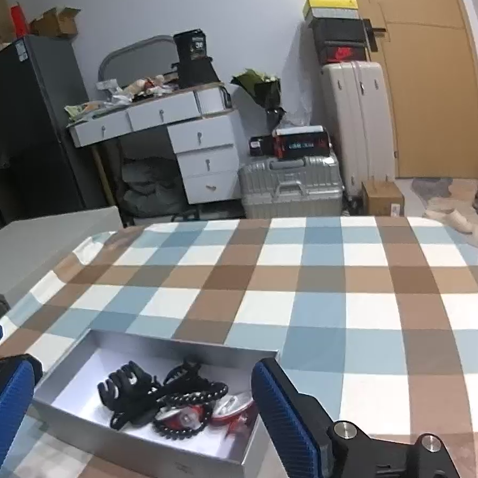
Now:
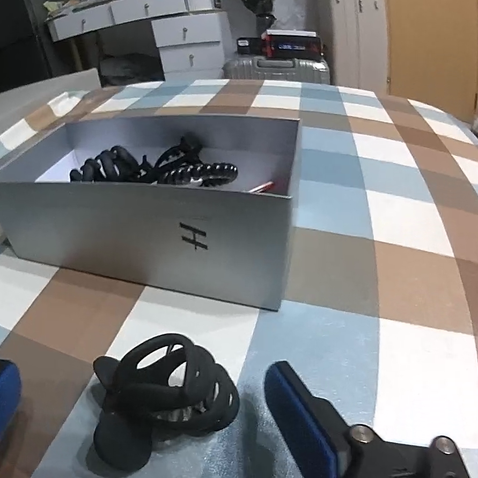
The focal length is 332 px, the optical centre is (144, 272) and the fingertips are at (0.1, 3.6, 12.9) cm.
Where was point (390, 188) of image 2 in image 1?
[368, 365]
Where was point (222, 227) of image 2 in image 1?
[202, 469]
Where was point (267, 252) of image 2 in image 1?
out of view
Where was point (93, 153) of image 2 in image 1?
[114, 361]
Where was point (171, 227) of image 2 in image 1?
[169, 461]
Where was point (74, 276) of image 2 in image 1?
[104, 464]
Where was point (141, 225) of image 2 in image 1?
[150, 456]
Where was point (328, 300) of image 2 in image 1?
out of view
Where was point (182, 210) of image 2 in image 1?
[175, 457]
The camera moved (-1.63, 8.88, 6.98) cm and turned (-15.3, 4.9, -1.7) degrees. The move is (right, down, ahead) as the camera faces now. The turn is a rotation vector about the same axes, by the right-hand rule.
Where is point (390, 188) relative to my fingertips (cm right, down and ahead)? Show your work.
In image 1: (368, 365)
Lens distortion: too large to triangulate
Depth by eye ≈ 20.6 cm
Right of the camera ≈ 19.8 cm
Down from the camera ≈ -6.8 cm
Offset = (right, down, depth) − fingertips = (19.8, -6.8, 20.6) − (0.1, 3.6, 12.9) = (19.7, -10.4, 7.7) cm
If I closed now, would that point be between the fingertips? no
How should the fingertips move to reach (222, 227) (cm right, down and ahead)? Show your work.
In image 1: (202, 469)
Lens distortion: too large to triangulate
Depth by eye ≈ 13.4 cm
Right of the camera = (x − centre x) × depth / focal length = (222 − 144) × 13.4 / 332 = 3.1 cm
Down from the camera = (y − centre y) × depth / focal length = (227 − 272) × 13.4 / 332 = -1.8 cm
Offset = (right, down, depth) − fingertips = (3.1, -1.8, 13.4) − (0.1, 3.6, 12.9) = (3.0, -5.4, 0.5) cm
If I closed now, would that point be between the fingertips? no
